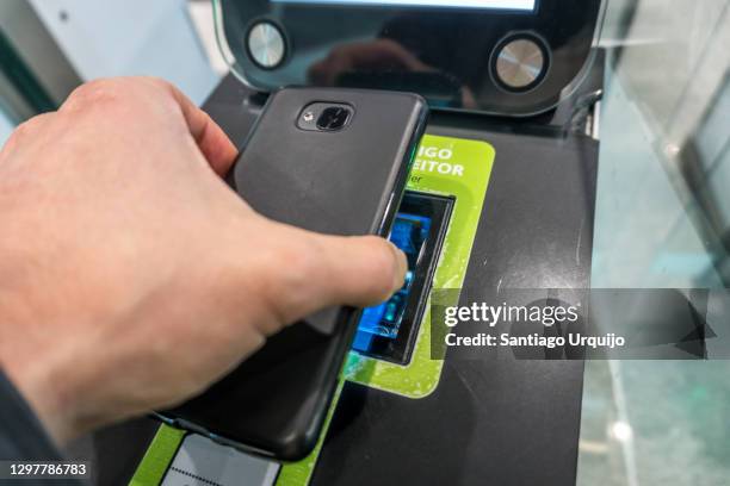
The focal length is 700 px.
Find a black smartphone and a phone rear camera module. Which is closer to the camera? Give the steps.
Black smartphone: at (319, 195), depth ~ 26.2 cm
Phone rear camera module: at (326, 117), depth ~ 29.0 cm
Depths: 26.2 < 29.0
Answer: black smartphone
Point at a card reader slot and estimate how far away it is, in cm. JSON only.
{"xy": [413, 298], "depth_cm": 27.5}
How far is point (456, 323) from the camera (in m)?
0.268
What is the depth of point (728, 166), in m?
0.315
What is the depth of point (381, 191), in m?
0.262
